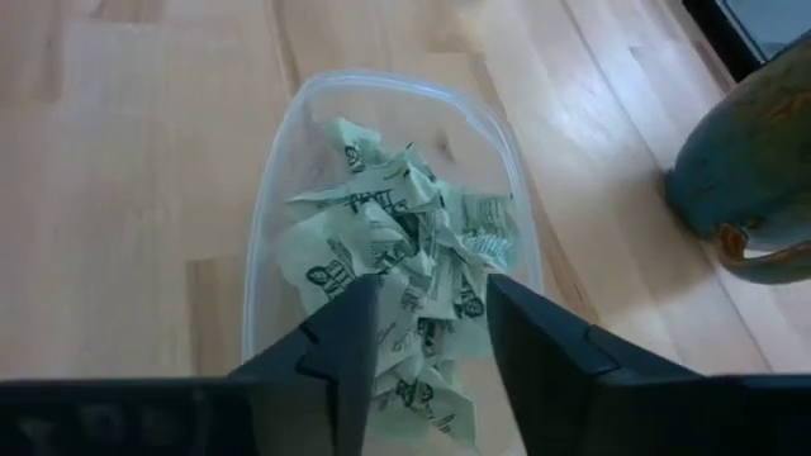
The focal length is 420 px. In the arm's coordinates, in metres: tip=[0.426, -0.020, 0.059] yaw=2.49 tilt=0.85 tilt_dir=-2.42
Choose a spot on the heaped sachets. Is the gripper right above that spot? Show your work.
Heaped sachets: at (399, 259)
Where the gripper would land: (408, 331)
Gap right in the image ~ -0.006 m
Gap up in the image ~ 0.022 m
Image right, in the arm's axes = (cos(yaw), sin(yaw)) = (cos(2.49), sin(2.49)) = (-0.795, 0.606)
Image up, in the arm's axes = (-sin(yaw), cos(yaw)) = (-0.606, -0.795)
Move = gap right * image right + gap up * image up = -0.006 * (-0.795, 0.606) + 0.022 * (-0.606, -0.795) = (-0.009, -0.021) m
New position = tip + move = (0.426, -0.020) + (-0.009, -0.021) = (0.417, -0.041) m
Distance to move = sqrt((-0.009)**2 + (-0.021)**2) = 0.023 m
Lined up (within 0.02 m)? 0.023 >= 0.02, so no
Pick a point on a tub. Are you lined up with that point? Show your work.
Tub: at (273, 190)
Where the gripper would land: (408, 331)
Gap right in the image ~ -0.056 m
Gap up in the image ~ 0.065 m
Image right, in the arm's axes = (cos(yaw), sin(yaw)) = (cos(2.49), sin(2.49)) = (-0.795, 0.606)
Image up, in the arm's axes = (-sin(yaw), cos(yaw)) = (-0.606, -0.795)
Move = gap right * image right + gap up * image up = -0.056 * (-0.795, 0.606) + 0.065 * (-0.606, -0.795) = (0.005, -0.086) m
New position = tip + move = (0.426, -0.020) + (0.005, -0.086) = (0.431, -0.106) m
Distance to move = sqrt(0.005**2 + (-0.086)**2) = 0.086 m
Lined up (within 0.02 m)? 0.086 >= 0.02, so no
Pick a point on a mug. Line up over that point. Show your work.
Mug: at (748, 166)
Where the gripper would land: (408, 331)
Gap right in the image ~ 0.161 m
Gap up in the image ~ 0.081 m
Image right, in the arm's axes = (cos(yaw), sin(yaw)) = (cos(2.49), sin(2.49)) = (-0.795, 0.606)
Image up, in the arm's axes = (-sin(yaw), cos(yaw)) = (-0.606, -0.795)
Move = gap right * image right + gap up * image up = 0.161 * (-0.795, 0.606) + 0.081 * (-0.606, -0.795) = (-0.177, 0.033) m
New position = tip + move = (0.426, -0.020) + (-0.177, 0.033) = (0.249, 0.013) m
Distance to move = sqrt((-0.177)**2 + 0.033**2) = 0.180 m
Lined up before the move (within 0.02 m)? 0.180 >= 0.02, so no
